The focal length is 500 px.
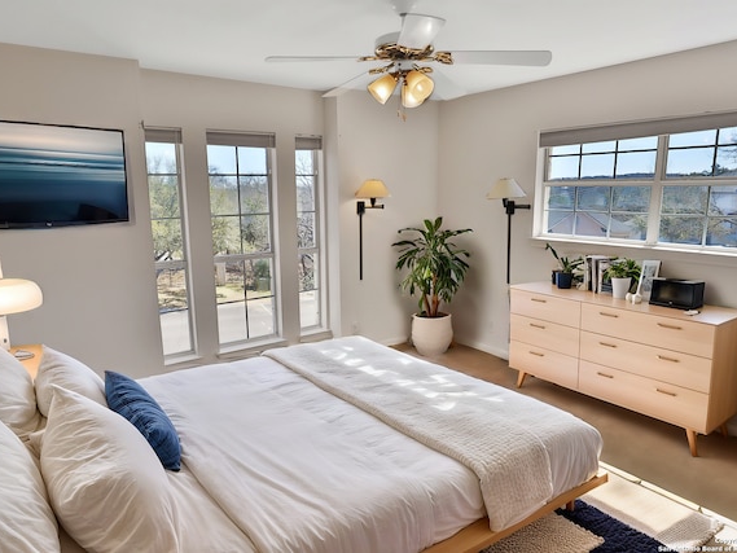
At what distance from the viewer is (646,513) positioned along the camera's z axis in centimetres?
247

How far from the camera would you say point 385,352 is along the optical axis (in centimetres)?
299

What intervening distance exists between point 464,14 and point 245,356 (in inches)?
120

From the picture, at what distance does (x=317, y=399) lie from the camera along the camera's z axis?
7.84 feet

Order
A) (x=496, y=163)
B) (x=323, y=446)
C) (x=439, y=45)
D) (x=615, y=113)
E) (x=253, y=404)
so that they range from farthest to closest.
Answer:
(x=496, y=163), (x=615, y=113), (x=439, y=45), (x=253, y=404), (x=323, y=446)

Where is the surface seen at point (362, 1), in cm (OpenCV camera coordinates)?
(-3, -128, 234)

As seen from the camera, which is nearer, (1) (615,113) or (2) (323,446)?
(2) (323,446)

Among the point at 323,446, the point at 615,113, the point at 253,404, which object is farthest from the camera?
the point at 615,113

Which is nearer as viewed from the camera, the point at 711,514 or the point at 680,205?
the point at 711,514

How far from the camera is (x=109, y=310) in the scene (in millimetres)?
3370

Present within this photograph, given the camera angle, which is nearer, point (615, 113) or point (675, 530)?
point (675, 530)

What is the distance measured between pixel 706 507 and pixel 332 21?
10.1 ft

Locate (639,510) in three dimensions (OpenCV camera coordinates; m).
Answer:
(1.32, 1.15, 2.49)

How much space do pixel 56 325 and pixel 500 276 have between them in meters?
3.56

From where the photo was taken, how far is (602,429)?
10.9 ft

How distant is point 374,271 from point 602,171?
82.7 inches

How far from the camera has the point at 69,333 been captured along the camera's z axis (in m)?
3.23

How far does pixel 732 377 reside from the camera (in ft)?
10.1

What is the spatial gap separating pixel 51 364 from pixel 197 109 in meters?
2.43

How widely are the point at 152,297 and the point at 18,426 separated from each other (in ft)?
6.22

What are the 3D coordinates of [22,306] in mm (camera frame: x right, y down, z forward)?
(-1760, 152, 2503)

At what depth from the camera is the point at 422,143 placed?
492cm

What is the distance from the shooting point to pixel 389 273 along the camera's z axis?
4906 mm
